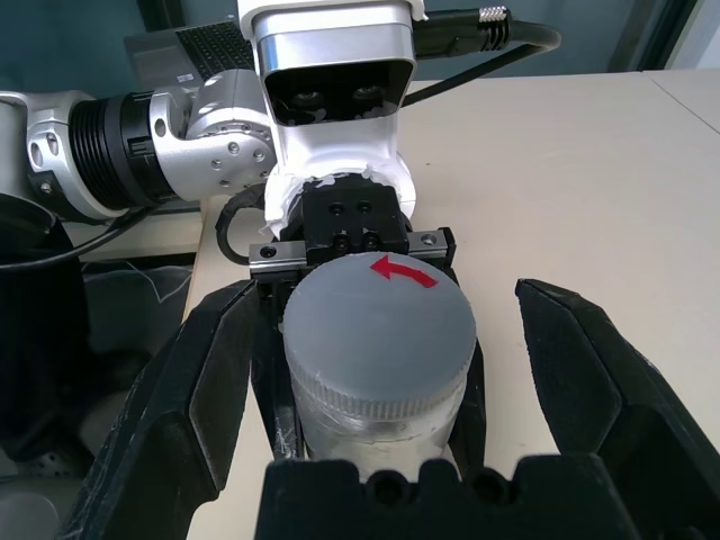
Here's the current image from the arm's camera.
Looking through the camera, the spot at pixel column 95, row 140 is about 21.5 centimetres away.
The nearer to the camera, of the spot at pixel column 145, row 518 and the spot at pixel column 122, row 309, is the spot at pixel column 145, row 518.
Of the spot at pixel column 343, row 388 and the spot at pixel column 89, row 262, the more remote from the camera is the spot at pixel column 89, row 262.
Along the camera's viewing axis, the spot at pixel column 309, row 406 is 12.2 centimetres out.
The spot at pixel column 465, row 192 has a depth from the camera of 44.6 centimetres.
